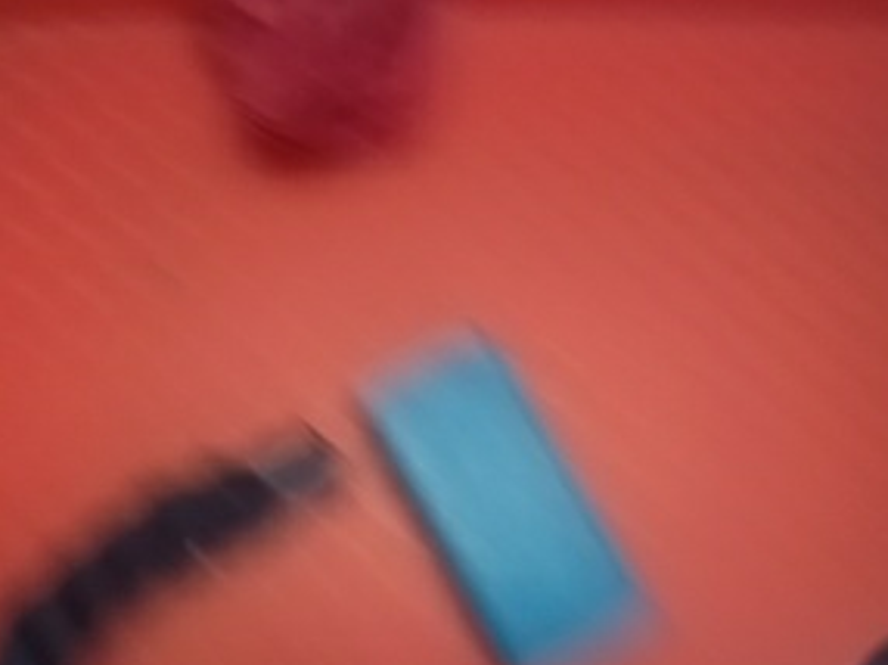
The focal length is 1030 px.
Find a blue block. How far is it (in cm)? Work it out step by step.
Location: (544, 582)
Edge pixels: (421, 358), (584, 651)
Span in pixels = sqrt((584 - 421)**2 + (651 - 358)**2) = 335 px
Physical span ~ 6.6 cm
Depth = focal length * physical span / span in pixels = 1030 * 6.6 / 335 = 20.3 cm
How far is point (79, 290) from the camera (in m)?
0.215
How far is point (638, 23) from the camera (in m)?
0.232
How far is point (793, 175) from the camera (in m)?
0.228
